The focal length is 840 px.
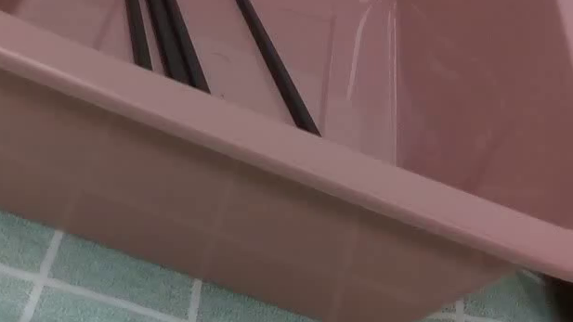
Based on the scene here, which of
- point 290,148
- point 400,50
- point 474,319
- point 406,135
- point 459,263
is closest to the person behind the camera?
point 290,148

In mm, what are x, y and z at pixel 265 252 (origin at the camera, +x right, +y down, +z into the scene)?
(-6, 27, 245)

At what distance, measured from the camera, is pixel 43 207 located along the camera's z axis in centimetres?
24.8

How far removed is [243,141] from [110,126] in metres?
0.038

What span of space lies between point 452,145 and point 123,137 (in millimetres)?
160

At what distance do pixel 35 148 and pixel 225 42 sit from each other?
15.8 cm

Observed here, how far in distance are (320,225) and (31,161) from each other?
3.21 inches

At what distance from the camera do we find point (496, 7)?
351 millimetres

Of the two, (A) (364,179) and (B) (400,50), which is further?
(B) (400,50)

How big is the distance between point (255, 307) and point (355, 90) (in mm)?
142

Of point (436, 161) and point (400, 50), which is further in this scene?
point (400, 50)

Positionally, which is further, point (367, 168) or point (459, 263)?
point (459, 263)

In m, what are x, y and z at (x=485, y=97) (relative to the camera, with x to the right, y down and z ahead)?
(0.074, -0.023, 0.324)

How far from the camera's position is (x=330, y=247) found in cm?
23.5

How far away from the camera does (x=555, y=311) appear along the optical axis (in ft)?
1.084

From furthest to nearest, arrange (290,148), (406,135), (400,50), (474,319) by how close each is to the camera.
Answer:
(400,50) > (406,135) > (474,319) > (290,148)

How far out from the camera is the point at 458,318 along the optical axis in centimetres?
30.5

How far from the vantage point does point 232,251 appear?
9.75 inches

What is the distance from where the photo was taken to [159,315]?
252mm

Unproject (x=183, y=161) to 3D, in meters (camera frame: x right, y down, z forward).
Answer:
(-0.026, 0.000, 0.213)

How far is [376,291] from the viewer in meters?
0.253

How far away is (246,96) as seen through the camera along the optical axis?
0.346 metres

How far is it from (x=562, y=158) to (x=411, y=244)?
66mm
